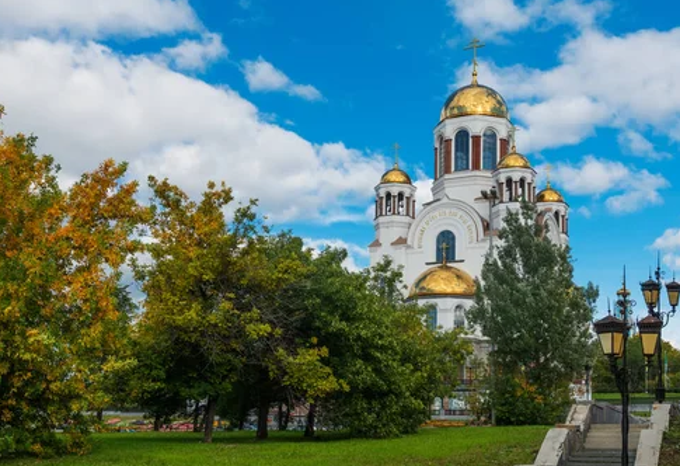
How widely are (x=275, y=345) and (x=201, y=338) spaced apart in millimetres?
1892

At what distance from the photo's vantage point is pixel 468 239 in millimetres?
54003

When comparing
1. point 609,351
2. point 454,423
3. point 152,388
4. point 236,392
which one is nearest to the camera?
point 609,351

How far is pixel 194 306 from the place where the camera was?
1784cm

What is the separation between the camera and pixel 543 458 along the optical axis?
554 inches

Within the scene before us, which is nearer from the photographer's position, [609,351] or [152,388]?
[609,351]

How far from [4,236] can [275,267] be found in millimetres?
6171

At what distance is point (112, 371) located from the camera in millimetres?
17724

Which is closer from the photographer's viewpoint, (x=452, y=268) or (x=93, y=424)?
(x=93, y=424)

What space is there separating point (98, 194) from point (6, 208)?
91.8 inches

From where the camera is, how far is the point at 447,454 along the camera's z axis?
16.3 metres

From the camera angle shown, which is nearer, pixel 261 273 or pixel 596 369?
pixel 261 273

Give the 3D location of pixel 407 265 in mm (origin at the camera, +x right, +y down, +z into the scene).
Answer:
(4334, 2122, 55584)

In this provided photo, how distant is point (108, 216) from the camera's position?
57.7 feet

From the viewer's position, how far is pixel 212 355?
727 inches

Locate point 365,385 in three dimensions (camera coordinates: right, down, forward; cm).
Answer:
(59, 358, 2032)

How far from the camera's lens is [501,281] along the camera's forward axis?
87.8 feet

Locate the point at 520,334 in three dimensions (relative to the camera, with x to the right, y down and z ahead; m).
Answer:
(5.37, 3.02, 25.67)

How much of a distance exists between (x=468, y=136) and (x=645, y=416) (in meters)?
33.3

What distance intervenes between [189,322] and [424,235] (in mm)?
38633

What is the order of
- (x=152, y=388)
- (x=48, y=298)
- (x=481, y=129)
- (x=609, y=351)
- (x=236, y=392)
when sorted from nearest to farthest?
(x=609, y=351), (x=48, y=298), (x=152, y=388), (x=236, y=392), (x=481, y=129)

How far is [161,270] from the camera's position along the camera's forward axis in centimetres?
1885

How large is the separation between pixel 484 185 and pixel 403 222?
586 cm
